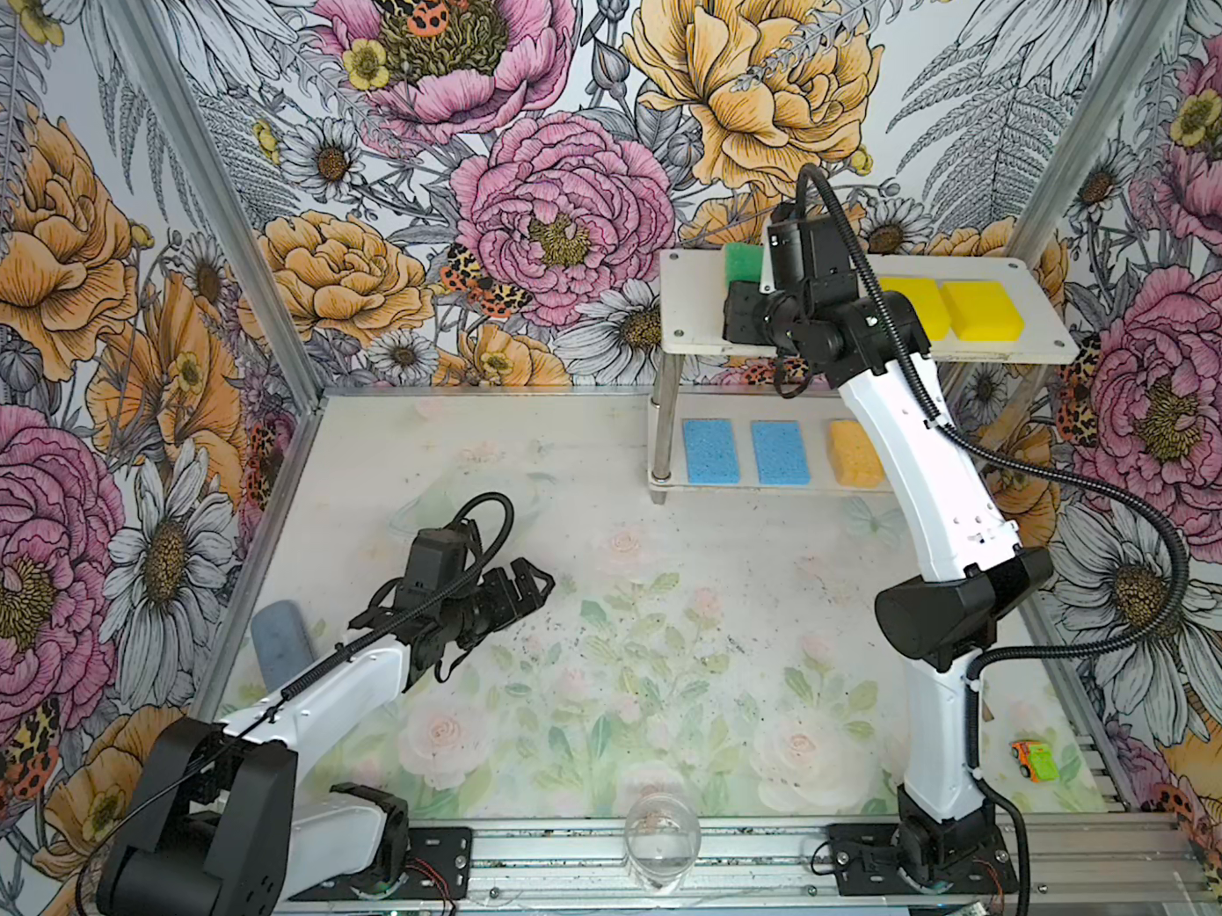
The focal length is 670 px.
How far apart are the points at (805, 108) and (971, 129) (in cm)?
24.1
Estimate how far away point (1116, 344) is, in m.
0.880
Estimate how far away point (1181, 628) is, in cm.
78.1
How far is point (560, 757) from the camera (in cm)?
83.0
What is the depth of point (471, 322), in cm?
117.7
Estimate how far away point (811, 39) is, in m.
0.851
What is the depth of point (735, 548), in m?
1.032
